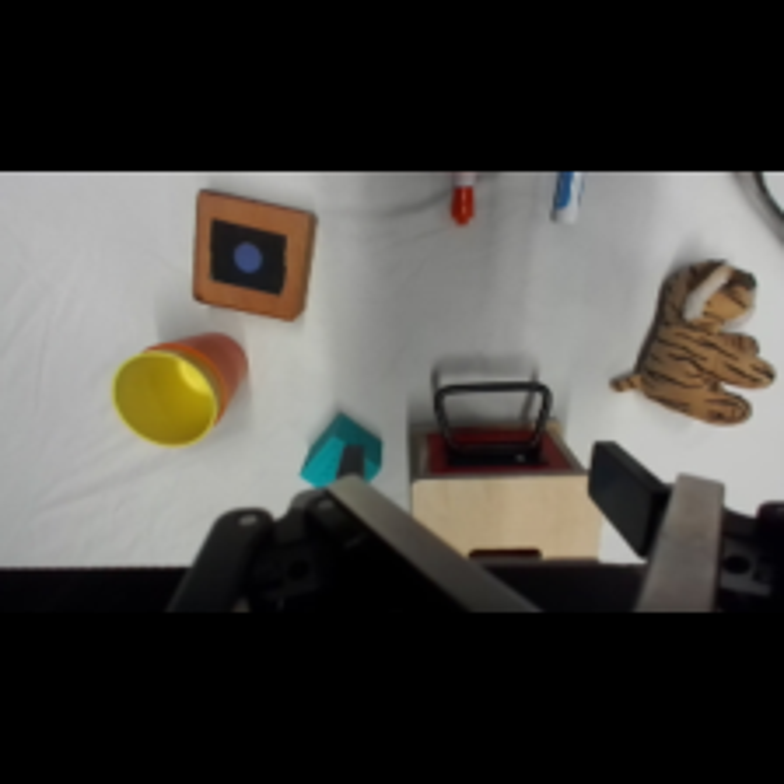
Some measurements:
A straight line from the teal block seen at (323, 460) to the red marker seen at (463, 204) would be 258 mm long.
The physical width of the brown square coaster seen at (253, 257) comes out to 92 mm.
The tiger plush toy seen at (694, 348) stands 72 mm high.
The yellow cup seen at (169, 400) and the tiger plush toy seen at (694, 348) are 457 mm apart.
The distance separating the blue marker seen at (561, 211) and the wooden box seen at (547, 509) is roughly 247 mm.
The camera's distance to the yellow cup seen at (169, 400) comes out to 380 mm.
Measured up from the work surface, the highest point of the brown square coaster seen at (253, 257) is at 37 mm.
